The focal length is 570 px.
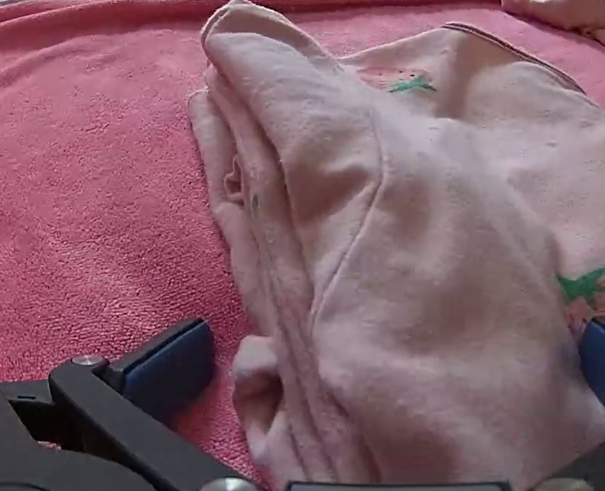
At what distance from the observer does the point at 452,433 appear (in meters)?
0.099

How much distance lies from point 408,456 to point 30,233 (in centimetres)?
14.1

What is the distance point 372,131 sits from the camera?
0.151 meters

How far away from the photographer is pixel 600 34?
405mm

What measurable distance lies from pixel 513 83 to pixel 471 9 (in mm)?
220

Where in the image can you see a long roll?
(275, 169)

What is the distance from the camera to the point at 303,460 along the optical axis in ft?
0.390

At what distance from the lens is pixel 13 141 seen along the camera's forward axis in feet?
0.720

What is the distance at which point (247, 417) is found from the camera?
13.1cm

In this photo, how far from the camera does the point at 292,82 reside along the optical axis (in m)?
0.162

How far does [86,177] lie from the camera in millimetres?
203

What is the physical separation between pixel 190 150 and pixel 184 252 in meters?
0.062

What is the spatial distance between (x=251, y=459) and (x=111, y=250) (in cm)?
8.4

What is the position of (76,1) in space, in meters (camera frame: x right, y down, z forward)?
(-0.155, -0.154, 0.332)

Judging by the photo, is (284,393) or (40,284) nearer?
(284,393)

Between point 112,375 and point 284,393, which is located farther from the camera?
point 284,393

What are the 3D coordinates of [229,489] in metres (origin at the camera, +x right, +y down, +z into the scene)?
(-0.010, 0.030, 0.066)

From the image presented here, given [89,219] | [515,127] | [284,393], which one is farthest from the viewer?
[515,127]
